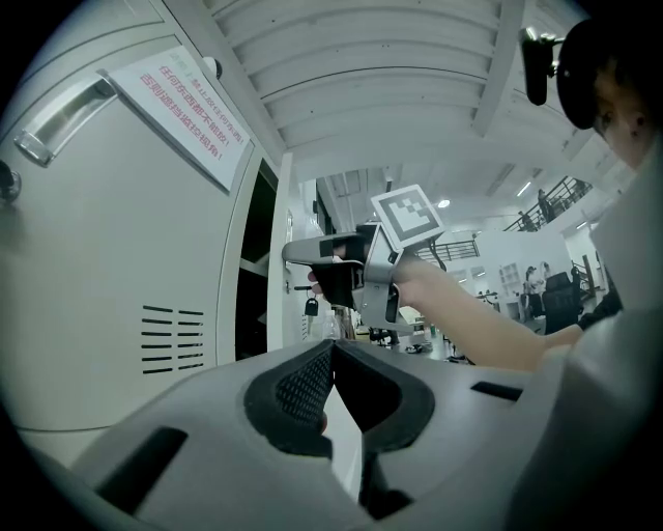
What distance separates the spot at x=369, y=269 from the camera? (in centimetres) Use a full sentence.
Relative to the camera, the spot at x=369, y=269 sits at a depth of 14.6 centimetres.
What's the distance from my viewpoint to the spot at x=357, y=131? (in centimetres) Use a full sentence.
The z-distance from the camera to the spot at x=357, y=131 is 109.0 centimetres.
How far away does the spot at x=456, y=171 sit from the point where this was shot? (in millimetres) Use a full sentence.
Relative to the camera, the spot at x=456, y=171 sits at a depth of 3398 millimetres.
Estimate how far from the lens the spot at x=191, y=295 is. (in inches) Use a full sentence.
From the lens, the spot at x=191, y=295 is about 5.1 inches away.
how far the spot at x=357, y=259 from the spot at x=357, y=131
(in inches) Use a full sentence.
The spot at x=357, y=131 lies at a distance from the spot at x=357, y=259 of about 57.7 inches.
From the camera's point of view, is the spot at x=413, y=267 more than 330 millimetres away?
no
